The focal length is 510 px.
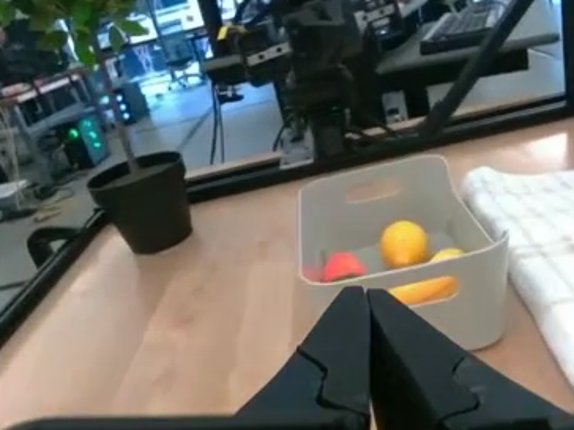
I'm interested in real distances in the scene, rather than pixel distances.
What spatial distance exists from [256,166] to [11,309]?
14.91 inches

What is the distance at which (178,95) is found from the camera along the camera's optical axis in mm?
5011

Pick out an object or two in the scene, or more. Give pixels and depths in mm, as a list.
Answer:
- carrot [424, 292]: 311 mm
- lemon [404, 241]: 414 mm
- tub [478, 279]: 303 mm

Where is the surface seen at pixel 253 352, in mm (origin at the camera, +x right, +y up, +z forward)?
(-26, -108, 403)

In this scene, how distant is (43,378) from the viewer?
44.8 centimetres

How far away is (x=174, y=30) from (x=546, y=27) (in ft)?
13.886

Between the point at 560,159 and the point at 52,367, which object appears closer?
the point at 52,367

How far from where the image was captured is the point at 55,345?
49.6 cm

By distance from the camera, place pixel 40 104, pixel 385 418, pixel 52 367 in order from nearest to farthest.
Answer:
pixel 385 418
pixel 52 367
pixel 40 104

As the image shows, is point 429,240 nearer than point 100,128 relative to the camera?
Yes

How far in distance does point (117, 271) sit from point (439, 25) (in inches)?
35.98

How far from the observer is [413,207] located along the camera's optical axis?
1.537ft

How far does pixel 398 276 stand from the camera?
300 mm

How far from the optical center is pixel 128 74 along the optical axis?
15.918 ft

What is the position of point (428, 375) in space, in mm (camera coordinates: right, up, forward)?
(19, -22, 67)

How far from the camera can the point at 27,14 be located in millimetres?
537

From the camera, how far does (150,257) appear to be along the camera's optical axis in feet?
2.043

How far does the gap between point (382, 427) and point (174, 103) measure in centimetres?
520.6
